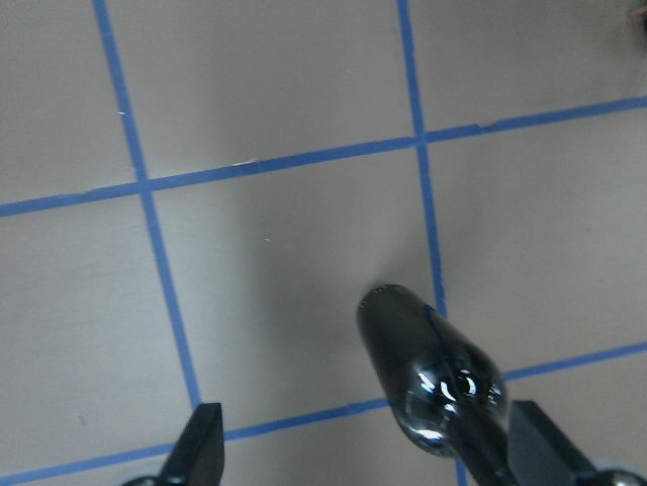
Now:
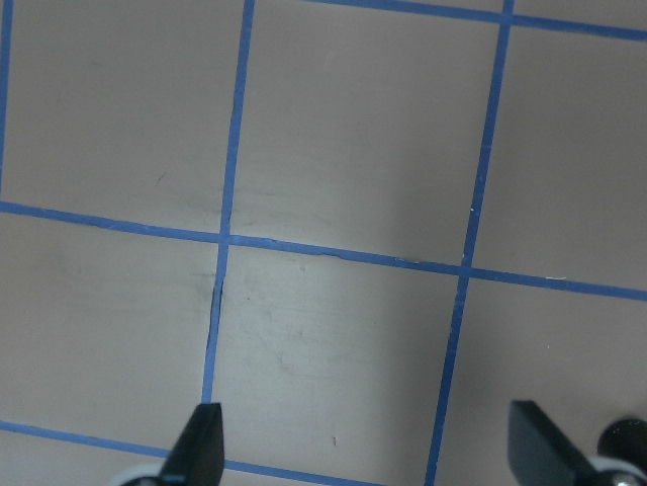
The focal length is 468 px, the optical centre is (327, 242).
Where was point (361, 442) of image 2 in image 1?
[110, 411]
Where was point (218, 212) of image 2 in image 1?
out of view
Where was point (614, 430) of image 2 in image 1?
[363, 305]
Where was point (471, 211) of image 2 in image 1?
[121, 115]
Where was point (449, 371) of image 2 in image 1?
[172, 301]
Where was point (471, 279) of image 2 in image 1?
[155, 193]
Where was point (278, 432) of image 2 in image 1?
[14, 433]
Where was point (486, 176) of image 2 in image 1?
[123, 69]
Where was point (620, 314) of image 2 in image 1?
[328, 179]
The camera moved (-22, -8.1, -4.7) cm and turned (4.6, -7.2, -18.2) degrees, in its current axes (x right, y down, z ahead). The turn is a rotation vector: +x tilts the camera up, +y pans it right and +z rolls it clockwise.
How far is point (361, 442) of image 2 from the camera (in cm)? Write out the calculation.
Match in image 1: (110, 411)
Lens distortion: small
With the camera's turn undone = (110, 411) rotated by (-4.6, 7.2, 18.2) degrees = (127, 377)
Shift in x = 127 - 361 = -234 px
Pixels from centre = 127 - 327 = -200 px
Depth = (focal length * move right - pixels from centre * move ahead) / shift = (468 * (-22) - (-200) * (-4.7)) / (-234) = (-10296 - 940) / (-234) = -11236 / (-234) = 48.0 cm
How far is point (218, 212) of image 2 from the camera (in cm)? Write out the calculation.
Match in image 1: out of view, so can't triangulate
Depth: about 46.5 cm
